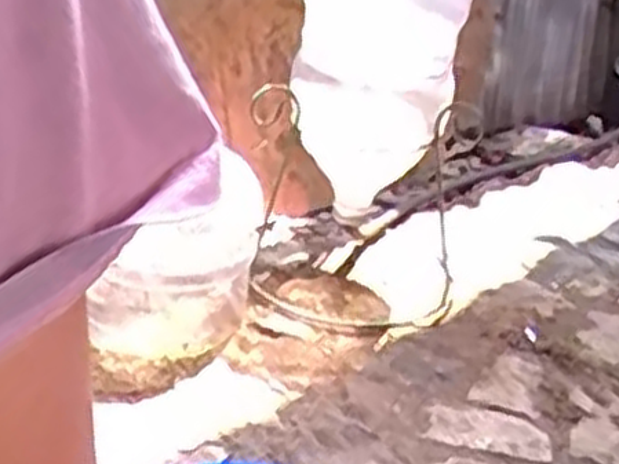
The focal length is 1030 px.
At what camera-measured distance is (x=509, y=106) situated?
2283 mm

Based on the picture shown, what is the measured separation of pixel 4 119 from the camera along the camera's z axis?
25.5 cm

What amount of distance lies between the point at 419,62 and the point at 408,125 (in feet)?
0.30

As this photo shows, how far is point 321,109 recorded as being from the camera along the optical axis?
5.106 feet

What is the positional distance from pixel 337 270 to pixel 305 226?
0.481ft

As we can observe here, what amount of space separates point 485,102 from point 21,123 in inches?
79.70

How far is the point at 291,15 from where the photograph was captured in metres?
1.77

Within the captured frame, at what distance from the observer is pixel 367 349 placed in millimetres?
1493

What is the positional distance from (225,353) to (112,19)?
1180mm

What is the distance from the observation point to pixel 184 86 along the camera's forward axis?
303 millimetres

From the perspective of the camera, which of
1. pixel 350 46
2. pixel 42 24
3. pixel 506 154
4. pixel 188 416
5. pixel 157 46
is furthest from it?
pixel 506 154

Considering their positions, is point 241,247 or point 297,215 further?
point 297,215

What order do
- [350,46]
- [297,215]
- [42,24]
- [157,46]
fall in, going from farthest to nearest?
[297,215], [350,46], [157,46], [42,24]

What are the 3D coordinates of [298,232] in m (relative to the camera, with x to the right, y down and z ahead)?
(-0.020, 0.000, 1.829)

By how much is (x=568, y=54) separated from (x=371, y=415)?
1159mm

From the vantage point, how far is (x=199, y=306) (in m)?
1.46

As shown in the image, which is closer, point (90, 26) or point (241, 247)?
point (90, 26)

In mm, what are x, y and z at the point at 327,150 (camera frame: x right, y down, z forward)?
(27, -125, 1578)

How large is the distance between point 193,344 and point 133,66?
116.1cm

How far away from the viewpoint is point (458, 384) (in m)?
1.46

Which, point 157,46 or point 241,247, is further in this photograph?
point 241,247

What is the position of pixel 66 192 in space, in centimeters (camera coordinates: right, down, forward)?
(-6.5, -1.1, 27.4)

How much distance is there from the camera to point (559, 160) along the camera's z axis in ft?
7.05
